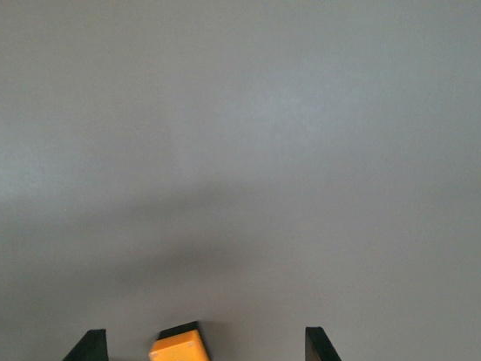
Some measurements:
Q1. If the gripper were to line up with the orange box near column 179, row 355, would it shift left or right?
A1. left

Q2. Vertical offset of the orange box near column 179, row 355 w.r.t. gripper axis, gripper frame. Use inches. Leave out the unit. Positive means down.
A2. 8.0

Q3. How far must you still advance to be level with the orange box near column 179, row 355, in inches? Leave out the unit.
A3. 13.1

